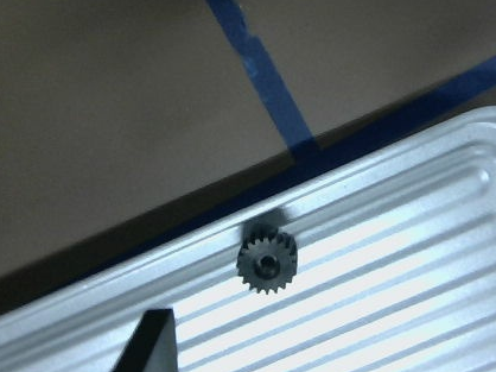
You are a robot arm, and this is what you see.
Tell me the width of the small toothed wheel in the real world. Answer in centimeters.
2.0

From where this photo was taken, how far away is the small toothed wheel (centimeters)?
19.8

